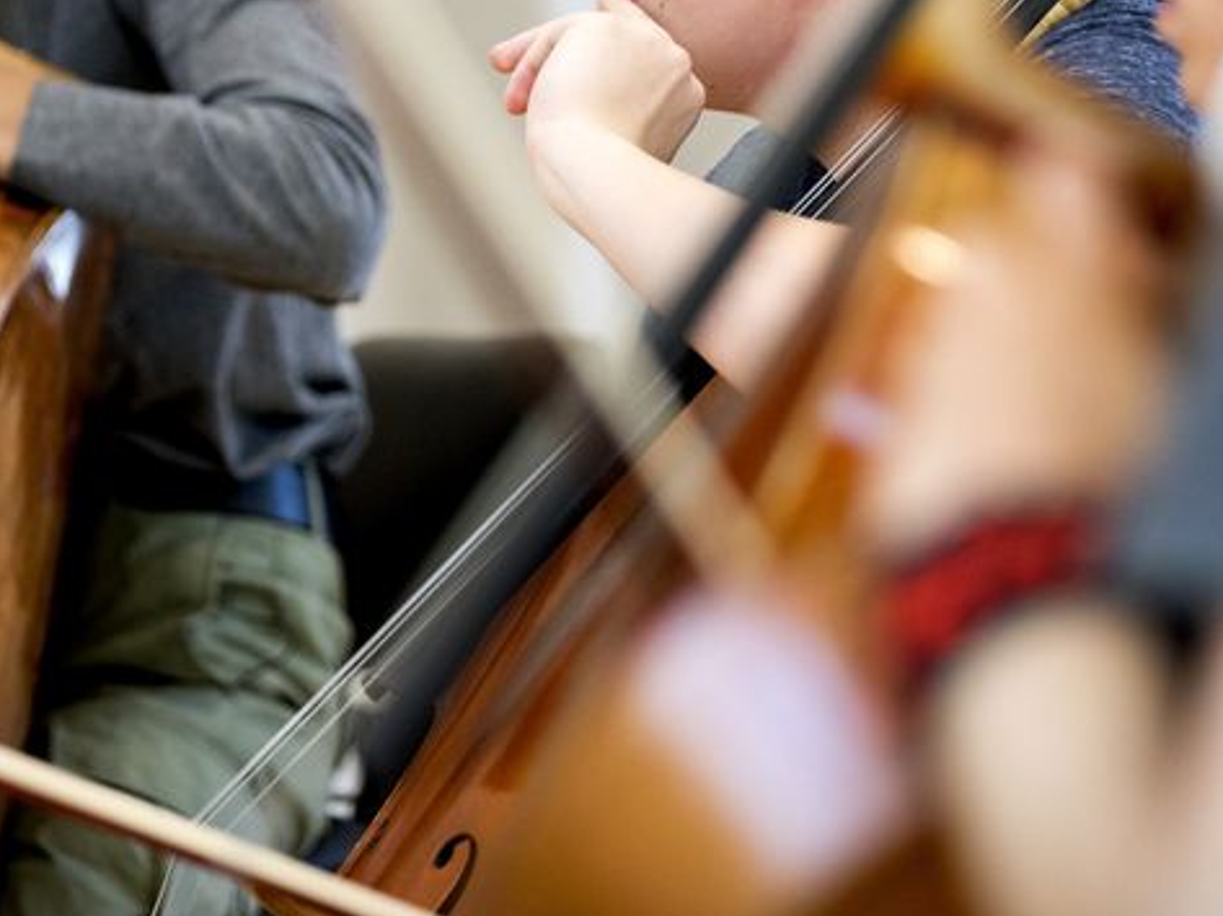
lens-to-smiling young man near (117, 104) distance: 2.48 m.
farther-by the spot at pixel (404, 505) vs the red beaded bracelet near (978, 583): 1.62 m.
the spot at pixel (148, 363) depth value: 2.64 m.
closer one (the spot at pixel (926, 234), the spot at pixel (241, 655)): The spot at pixel (926, 234).
